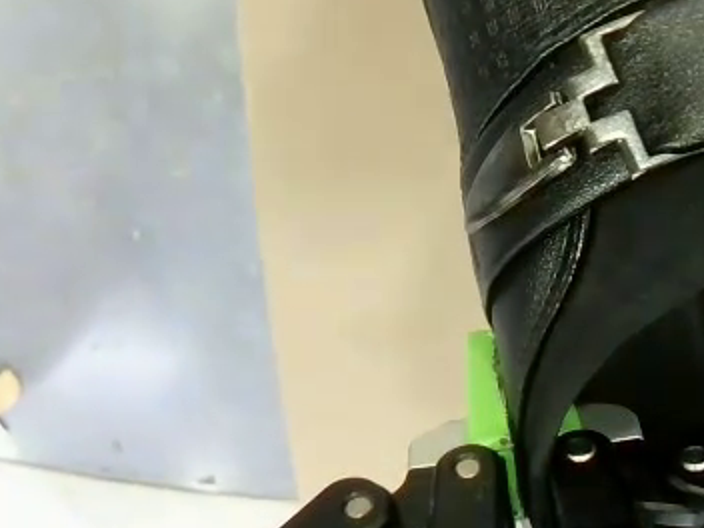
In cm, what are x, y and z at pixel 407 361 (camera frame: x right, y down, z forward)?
(3.3, 6.0, 44.5)

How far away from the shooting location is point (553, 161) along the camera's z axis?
9.7 centimetres

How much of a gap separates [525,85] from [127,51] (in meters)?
1.38

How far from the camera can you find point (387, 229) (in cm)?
40.8

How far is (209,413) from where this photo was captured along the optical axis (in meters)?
1.72

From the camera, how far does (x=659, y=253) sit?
3.48 inches

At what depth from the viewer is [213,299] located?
1.56 metres

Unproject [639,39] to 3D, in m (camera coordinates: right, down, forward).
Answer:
(0.038, -0.030, 0.088)

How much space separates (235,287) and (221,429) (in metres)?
0.42

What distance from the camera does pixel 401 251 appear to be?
1.352ft

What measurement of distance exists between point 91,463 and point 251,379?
2.089 feet

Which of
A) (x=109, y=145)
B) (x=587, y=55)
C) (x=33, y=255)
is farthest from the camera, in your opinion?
(x=33, y=255)

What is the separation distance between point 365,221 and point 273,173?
58 millimetres

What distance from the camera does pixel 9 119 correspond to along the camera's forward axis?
1.46 meters

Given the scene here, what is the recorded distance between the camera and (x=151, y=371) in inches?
66.84

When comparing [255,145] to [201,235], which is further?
[201,235]

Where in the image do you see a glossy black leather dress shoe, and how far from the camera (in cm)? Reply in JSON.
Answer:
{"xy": [671, 3], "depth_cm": 8.6}

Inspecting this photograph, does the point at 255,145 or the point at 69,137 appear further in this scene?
the point at 69,137
